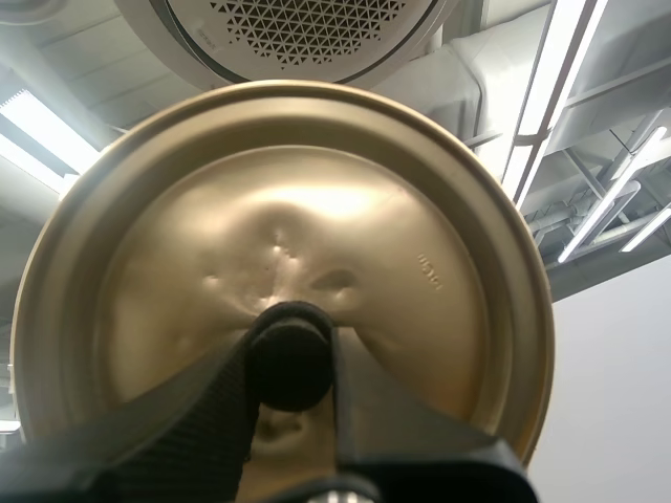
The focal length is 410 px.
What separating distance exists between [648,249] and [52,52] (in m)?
6.438

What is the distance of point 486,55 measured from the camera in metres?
2.106

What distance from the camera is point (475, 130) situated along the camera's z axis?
2.499 m

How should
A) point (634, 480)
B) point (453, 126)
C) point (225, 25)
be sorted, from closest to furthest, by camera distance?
point (634, 480) → point (225, 25) → point (453, 126)

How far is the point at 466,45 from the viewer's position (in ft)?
6.908

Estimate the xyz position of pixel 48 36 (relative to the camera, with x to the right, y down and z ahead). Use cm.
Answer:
(-130.4, -95.0, 179.1)

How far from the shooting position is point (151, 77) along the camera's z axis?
2.092 metres

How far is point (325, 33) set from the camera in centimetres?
116.4

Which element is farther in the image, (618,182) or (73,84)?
(618,182)

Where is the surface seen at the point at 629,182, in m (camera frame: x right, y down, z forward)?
(3.047, -0.719, 4.292)

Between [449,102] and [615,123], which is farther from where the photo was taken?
[615,123]

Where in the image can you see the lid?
(282, 211)

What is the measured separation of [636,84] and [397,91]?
1.511 metres

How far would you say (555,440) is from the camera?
0.393 metres

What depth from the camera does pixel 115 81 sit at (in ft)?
6.763

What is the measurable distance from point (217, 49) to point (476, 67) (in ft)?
4.897

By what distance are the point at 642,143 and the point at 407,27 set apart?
306.4cm

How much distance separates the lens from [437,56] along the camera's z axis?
6.812 ft
